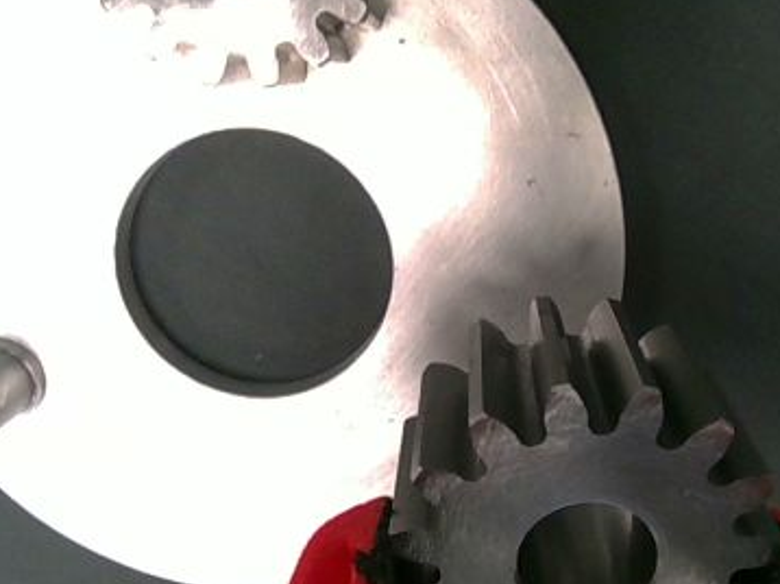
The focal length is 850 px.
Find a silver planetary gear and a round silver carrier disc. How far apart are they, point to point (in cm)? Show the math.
Silver planetary gear: pixel (580, 497), depth ~ 8.7 cm
Round silver carrier disc: pixel (29, 110), depth ~ 14.1 cm
Difference in the image plane ~ 10.2 cm
Depth difference = 14.1 - 8.7 = 5.4 cm
Straight-line distance = sqrt(difference in the image plane**2 + depth difference**2) = sqrt(10.2**2 + 5.4**2) = 11.5 cm
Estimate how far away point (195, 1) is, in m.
0.113
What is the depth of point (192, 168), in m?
0.152
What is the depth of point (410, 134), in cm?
14.6
